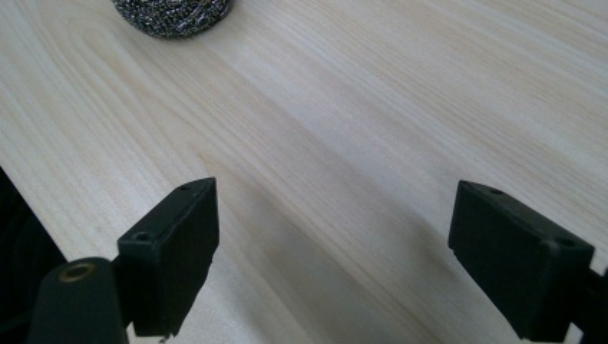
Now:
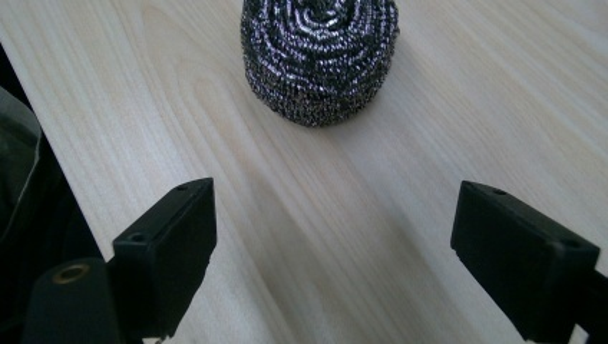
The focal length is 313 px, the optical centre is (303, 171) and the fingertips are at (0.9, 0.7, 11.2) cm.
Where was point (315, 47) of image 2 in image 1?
out of view
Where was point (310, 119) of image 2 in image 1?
[176, 30]
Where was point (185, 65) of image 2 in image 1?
[74, 22]
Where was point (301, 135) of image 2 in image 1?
[177, 50]
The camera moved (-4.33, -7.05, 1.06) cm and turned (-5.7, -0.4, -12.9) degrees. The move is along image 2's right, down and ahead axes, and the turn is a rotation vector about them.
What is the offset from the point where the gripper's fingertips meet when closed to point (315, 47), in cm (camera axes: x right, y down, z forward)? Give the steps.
Match in image 1: out of view, so can't triangulate
Estimated depth ~ 10.1 cm
Right of the camera = (x - centre x) * depth / focal length = (315 - 303) * 10.1 / 313 = 0.4 cm
Down from the camera = (y - centre y) * depth / focal length = (47 - 171) * 10.1 / 313 = -4.0 cm
Offset = (right, down, depth) - fingertips = (0.4, -4.0, 10.1) - (0.9, 0.7, 11.2) = (-0.5, -4.7, -1.1) cm
Between the fingers? no
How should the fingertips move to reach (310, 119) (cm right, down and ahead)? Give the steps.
Match in image 1: (176, 30)
Lens distortion: small
Without the rotation = (176, 30) rotated by (5.7, 0.4, 12.9) degrees = (212, -35)
Parallax in y = -35 - 119 = -154 px
Pixels from centre = -35 - 171 = -206 px
Depth = (focal length * move down - pixels from centre * move ahead) / parallax = (313 * (-7.05) - (-206) * 1.06) / (-154) = (-2206.65 - (-218.36)) / (-154) = -1988.29 / (-154) = 12.9 cm
Right of the camera = (x - centre x) * depth / focal length = (310 - 303) * 12.9 / 313 = 0.3 cm
Down from the camera = (y - centre y) * depth / focal length = (119 - 171) * 12.9 / 313 = -2.1 cm
Offset = (right, down, depth) - fingertips = (0.3, -2.1, 12.9) - (0.9, 0.7, 11.2) = (-0.6, -2.8, 1.7) cm
Between the fingers? no
